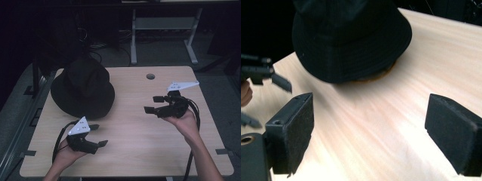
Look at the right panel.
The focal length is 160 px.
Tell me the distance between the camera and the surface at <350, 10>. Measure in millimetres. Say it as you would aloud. two hundred forty-two millimetres
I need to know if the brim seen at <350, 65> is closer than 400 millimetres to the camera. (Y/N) Y
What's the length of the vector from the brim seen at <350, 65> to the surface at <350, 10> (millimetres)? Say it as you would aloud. ninety millimetres
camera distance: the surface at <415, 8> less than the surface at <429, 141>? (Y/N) N
